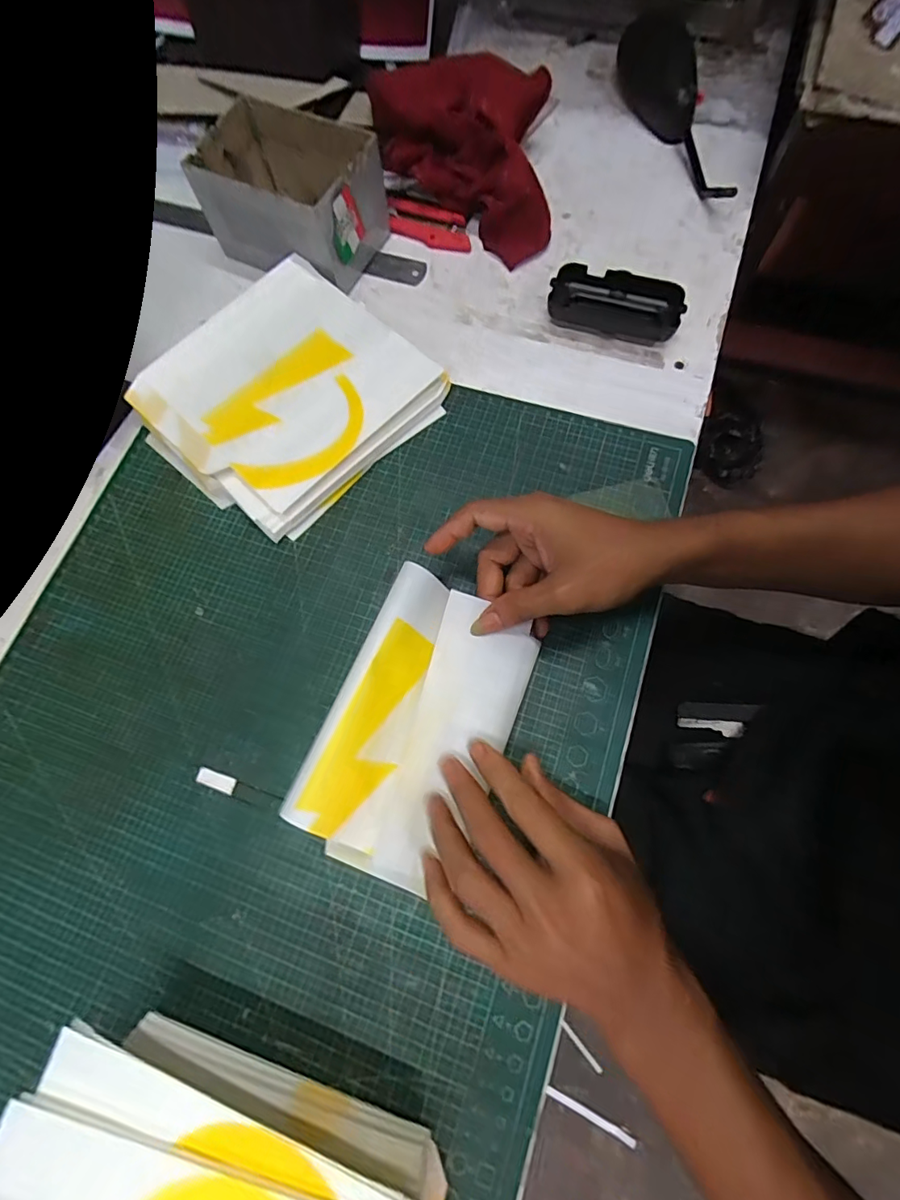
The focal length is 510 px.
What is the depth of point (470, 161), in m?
0.45
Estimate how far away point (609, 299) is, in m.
0.43
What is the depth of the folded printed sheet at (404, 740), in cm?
32.1
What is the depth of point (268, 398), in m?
0.41
